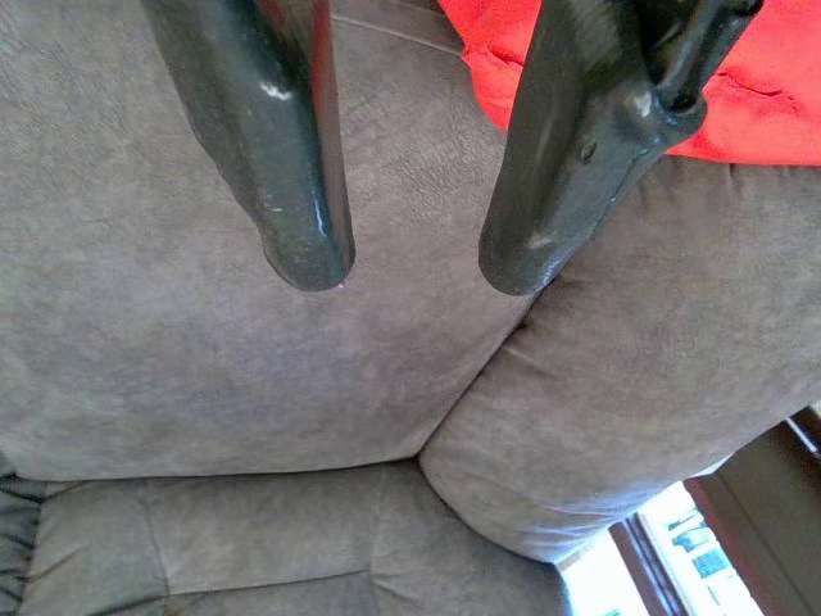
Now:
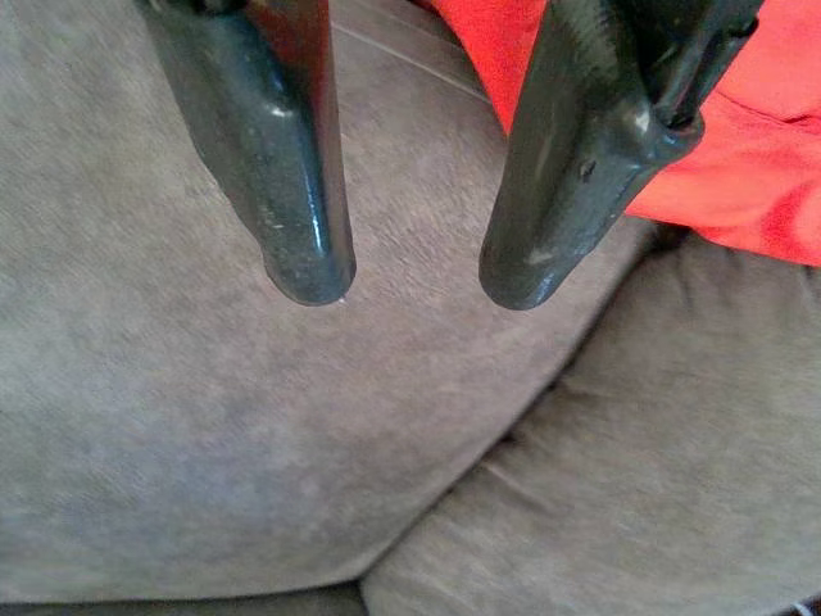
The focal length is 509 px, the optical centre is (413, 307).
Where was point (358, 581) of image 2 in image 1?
[416, 456]
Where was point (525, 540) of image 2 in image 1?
[539, 401]
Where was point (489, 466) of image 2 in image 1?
[508, 349]
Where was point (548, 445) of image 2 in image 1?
[550, 325]
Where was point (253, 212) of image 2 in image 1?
on the gripper
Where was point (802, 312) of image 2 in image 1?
[725, 199]
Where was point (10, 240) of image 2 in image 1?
[161, 206]
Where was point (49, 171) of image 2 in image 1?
[180, 158]
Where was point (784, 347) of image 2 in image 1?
[713, 227]
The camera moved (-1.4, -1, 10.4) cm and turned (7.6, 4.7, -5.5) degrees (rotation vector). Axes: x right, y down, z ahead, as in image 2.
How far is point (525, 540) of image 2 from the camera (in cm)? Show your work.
Same point in image 1: (539, 401)
Lens distortion: small
Without the rotation = (539, 401) rotated by (-7.6, -4.7, 5.5) degrees = (486, 481)
Disparity in y = 481 - 540 = -59 px
Pixels from centre = 481 - 307 = 174 px
Depth = (focal length * move down - pixels from centre * move ahead) / disparity = (509 * (-1) - 174 * 10.4) / (-59) = (-509 - 1809.6) / (-59) = -2318.6 / (-59) = 39.3 cm
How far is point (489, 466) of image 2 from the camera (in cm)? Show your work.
Same point in image 1: (508, 349)
Lens distortion: small
Without the rotation = (508, 349) rotated by (-7.6, -4.7, 5.5) degrees = (459, 424)
Disparity in y = 424 - 466 = -42 px
Pixels from centre = 424 - 307 = 117 px
Depth = (focal length * move down - pixels from centre * move ahead) / disparity = (509 * (-1) - 117 * 10.4) / (-42) = (-509 - 1216.8) / (-42) = -1725.8 / (-42) = 41.1 cm
